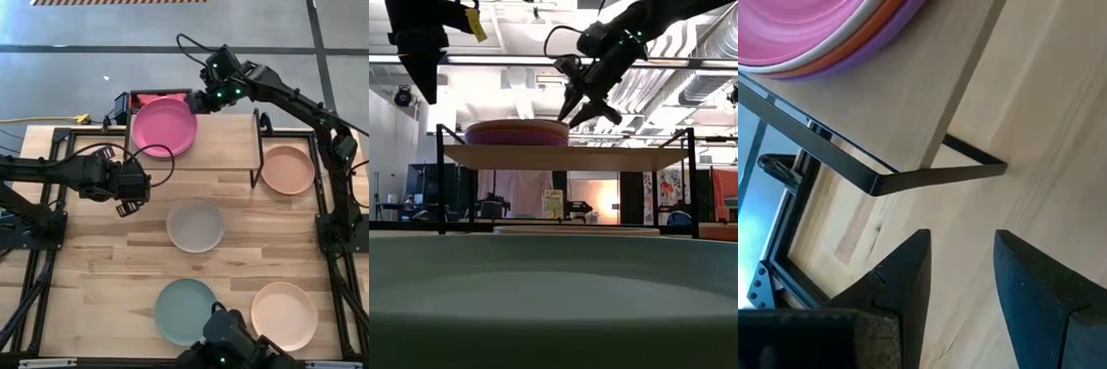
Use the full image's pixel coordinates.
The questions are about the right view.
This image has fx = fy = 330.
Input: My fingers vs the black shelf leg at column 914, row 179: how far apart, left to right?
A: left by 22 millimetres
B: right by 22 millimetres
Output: A
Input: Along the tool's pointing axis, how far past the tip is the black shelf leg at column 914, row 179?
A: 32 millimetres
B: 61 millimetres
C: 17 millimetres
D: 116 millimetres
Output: B
